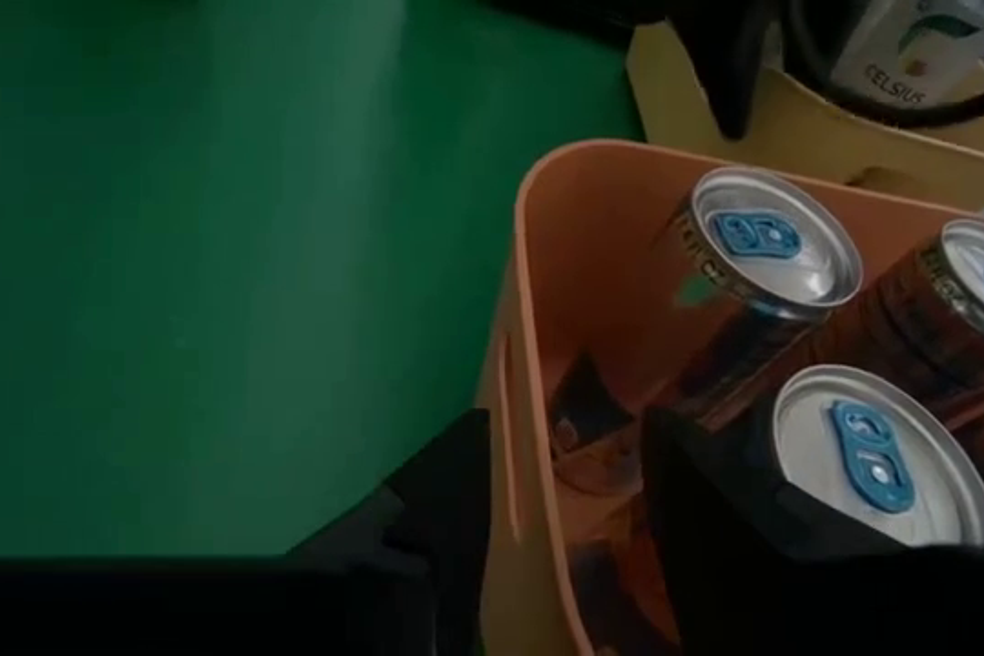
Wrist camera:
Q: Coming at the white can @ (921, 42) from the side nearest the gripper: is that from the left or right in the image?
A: left
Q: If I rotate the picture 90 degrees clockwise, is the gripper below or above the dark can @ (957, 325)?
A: above
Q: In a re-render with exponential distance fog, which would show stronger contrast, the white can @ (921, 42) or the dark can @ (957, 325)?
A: the dark can
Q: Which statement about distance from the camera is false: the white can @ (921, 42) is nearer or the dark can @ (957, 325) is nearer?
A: the white can is nearer
